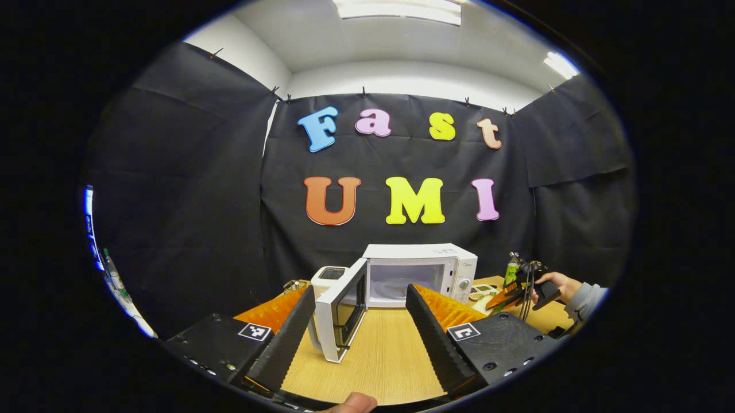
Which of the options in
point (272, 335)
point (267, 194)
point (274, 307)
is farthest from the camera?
point (267, 194)

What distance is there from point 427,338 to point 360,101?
140.8 cm

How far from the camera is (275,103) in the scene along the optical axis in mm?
1041

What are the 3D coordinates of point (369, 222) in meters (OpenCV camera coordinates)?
(0.026, 0.084, 1.047)

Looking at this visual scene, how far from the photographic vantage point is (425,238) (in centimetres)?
102.8

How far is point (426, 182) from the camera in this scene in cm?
106.8

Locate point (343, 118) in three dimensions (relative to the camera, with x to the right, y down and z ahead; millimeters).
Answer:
(-144, -699, 1098)

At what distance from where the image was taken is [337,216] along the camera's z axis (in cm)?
103.2

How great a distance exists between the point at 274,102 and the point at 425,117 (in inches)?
42.50

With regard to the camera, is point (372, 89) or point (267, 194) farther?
point (372, 89)

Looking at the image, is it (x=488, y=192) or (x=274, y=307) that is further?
(x=488, y=192)

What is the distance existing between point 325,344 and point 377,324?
0.300m

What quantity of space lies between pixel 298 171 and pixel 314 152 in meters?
0.173

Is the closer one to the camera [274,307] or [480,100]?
[274,307]

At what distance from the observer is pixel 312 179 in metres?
1.042

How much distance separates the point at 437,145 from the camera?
1.075 meters

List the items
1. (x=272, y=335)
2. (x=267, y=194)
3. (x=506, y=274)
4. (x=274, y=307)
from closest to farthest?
(x=272, y=335)
(x=274, y=307)
(x=506, y=274)
(x=267, y=194)

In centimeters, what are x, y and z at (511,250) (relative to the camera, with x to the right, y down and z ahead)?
(103.1, 33.2, 95.3)

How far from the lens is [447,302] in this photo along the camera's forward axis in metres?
0.104

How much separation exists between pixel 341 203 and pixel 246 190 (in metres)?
0.552

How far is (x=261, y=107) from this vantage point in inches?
34.60

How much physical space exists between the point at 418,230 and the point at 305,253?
67.5cm

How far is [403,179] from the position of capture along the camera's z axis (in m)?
1.074
